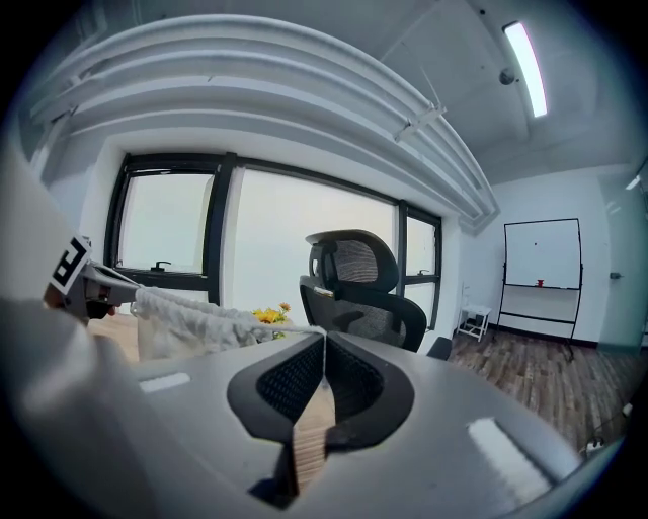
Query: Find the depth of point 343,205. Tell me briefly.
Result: I'd say 132 centimetres.
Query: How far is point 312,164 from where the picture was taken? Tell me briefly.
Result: 104 centimetres from the camera.
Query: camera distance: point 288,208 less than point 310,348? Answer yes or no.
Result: no
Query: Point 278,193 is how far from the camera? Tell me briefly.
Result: Maybe 109 centimetres.
